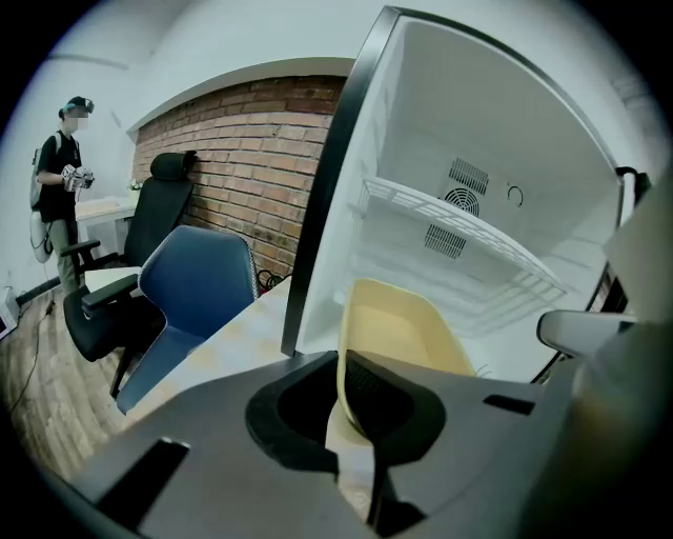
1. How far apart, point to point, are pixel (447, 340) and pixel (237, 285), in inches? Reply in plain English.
Around 20.8 inches.
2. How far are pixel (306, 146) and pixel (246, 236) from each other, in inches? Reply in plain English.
That's roughly 18.6 inches.
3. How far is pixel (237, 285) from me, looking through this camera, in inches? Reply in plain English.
About 17.4 inches from the camera.
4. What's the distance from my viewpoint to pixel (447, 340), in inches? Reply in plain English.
Depth: 5.8 inches.
